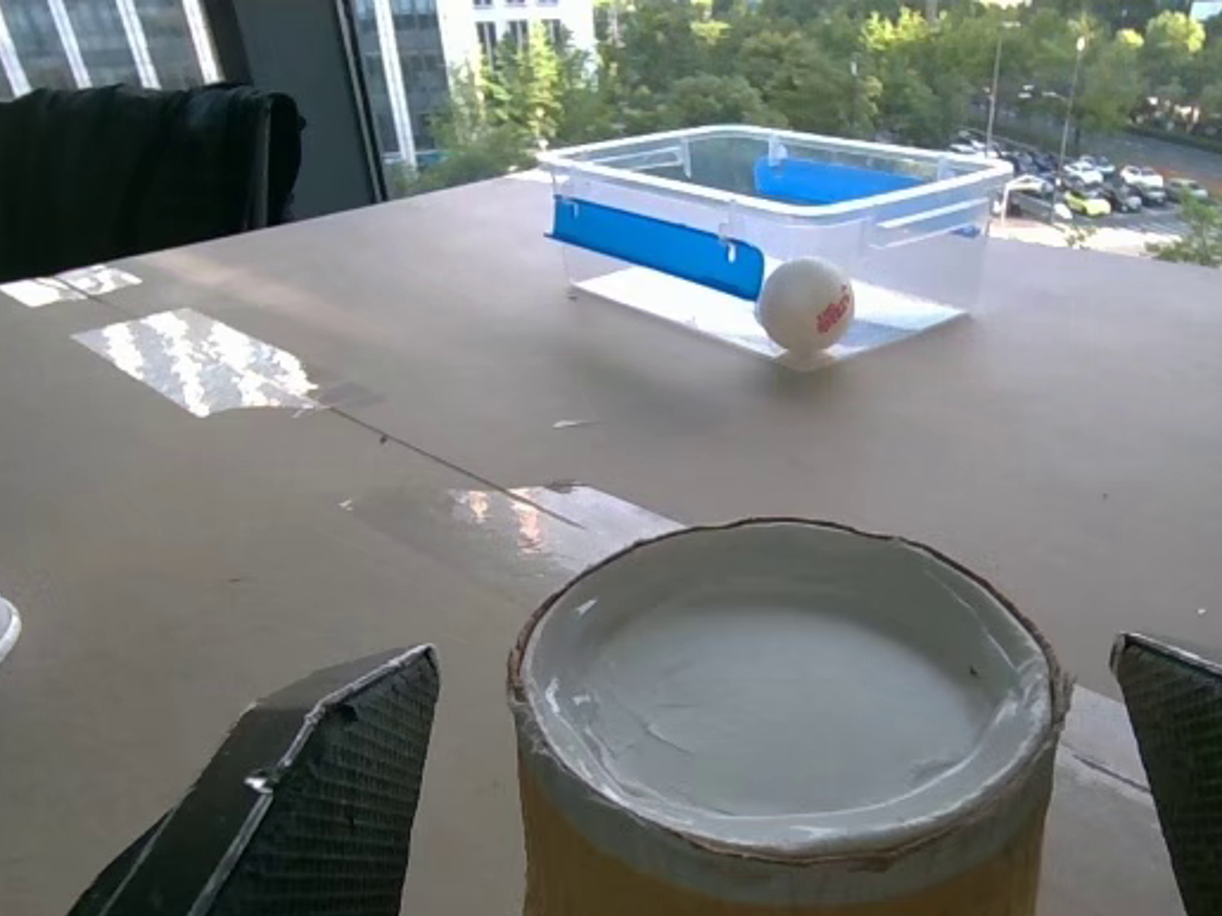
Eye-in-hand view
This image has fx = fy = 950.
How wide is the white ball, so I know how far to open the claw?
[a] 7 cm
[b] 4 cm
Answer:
b
